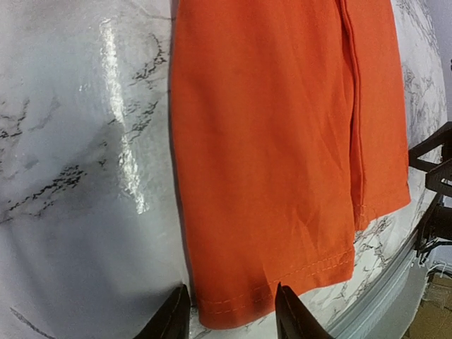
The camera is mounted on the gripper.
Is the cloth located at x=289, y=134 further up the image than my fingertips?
yes

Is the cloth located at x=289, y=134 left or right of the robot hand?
right

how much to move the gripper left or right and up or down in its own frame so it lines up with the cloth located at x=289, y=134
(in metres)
0.025 to the right, then 0.060 up

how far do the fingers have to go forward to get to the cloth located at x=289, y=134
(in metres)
0.039

